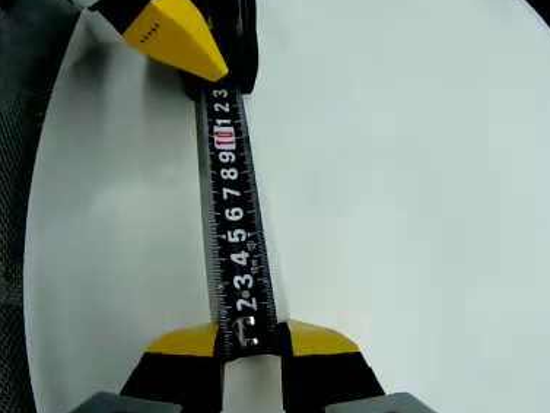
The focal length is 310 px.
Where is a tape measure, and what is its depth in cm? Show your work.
Pixel: (237, 257)
Edges: (205, 224), (260, 219)
Apparent span = √((260 − 205)² + (224 − 219)²) = 55 px
Physical span ≈ 2.3 cm
Depth = focal length × physical span ÷ apparent span = 310 × 2.3 ÷ 55 = 13.0 cm
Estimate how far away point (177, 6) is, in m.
0.114
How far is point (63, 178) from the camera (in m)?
0.158
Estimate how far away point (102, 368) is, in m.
0.117
